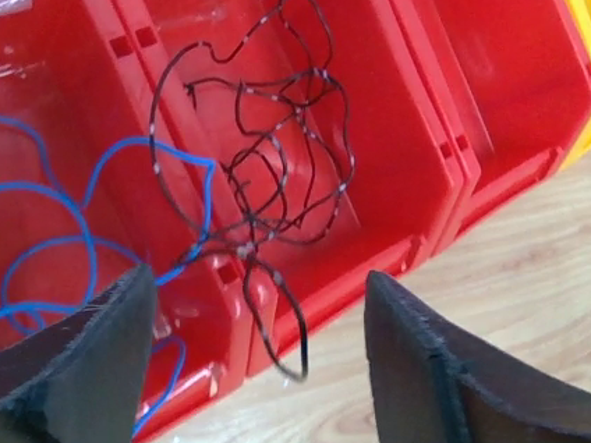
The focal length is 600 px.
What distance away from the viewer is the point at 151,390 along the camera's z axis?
23.8cm

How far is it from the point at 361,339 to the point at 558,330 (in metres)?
0.164

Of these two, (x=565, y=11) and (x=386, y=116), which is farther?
(x=565, y=11)

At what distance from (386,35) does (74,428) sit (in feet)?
0.749

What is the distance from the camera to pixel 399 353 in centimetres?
11.2

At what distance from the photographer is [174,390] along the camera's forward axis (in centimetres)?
23.9

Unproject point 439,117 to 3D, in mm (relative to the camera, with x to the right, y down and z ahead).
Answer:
(65, -48, 278)

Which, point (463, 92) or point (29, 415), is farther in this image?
point (463, 92)

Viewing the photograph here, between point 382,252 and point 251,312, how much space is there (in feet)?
0.311

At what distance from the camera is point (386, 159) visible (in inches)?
11.93

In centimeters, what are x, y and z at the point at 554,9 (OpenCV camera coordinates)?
(14.0, -11.6, 33.2)

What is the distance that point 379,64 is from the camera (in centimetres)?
27.8

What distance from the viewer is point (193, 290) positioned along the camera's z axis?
0.768 ft

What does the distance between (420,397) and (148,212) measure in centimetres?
16.4

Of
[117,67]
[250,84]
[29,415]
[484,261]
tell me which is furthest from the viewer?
[484,261]

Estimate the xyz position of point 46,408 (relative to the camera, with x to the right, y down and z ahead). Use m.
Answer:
(-0.030, 0.023, 0.071)

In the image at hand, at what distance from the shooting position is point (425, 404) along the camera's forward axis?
3.78 inches

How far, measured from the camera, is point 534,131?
1.225 ft

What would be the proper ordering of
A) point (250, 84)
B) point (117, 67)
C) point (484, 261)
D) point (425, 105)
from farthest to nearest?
point (484, 261) → point (250, 84) → point (425, 105) → point (117, 67)

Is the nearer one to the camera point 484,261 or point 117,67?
point 117,67

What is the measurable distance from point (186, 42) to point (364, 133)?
0.331ft

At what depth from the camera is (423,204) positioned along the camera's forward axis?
0.296 m

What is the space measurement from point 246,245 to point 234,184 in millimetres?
88
